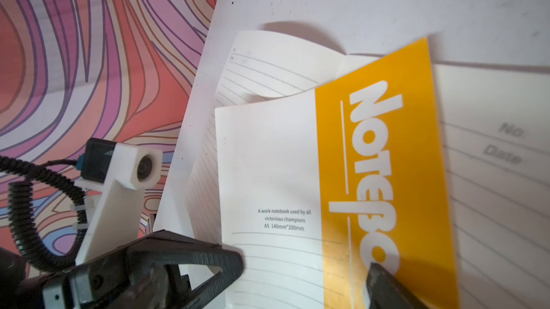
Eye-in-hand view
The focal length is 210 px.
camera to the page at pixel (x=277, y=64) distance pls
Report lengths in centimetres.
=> 17.4
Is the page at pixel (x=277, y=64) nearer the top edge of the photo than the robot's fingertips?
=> yes
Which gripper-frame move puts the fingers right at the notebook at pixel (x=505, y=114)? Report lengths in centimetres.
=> 8.7 to the right, 6.7 up, 1.4 forward
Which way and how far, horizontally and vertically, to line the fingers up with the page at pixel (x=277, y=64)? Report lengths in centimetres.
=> 0.5 to the right, 7.6 up
